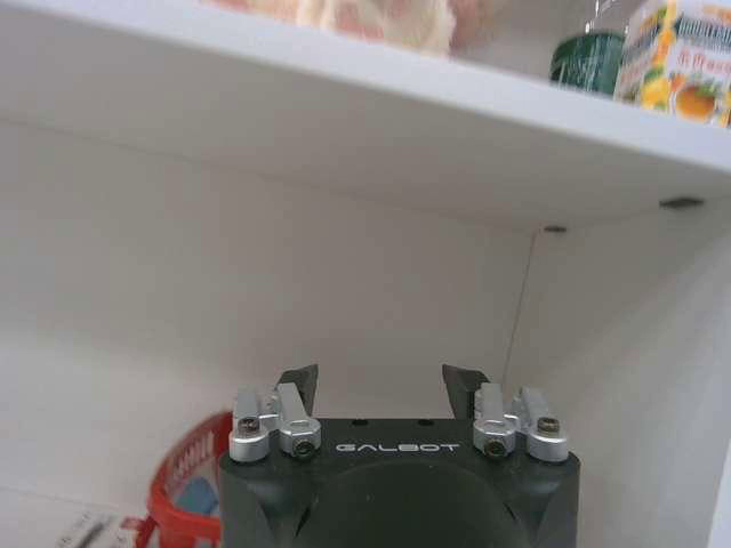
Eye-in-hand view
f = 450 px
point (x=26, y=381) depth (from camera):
42 centimetres
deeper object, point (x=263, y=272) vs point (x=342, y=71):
point (x=263, y=272)
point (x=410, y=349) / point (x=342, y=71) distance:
31 centimetres
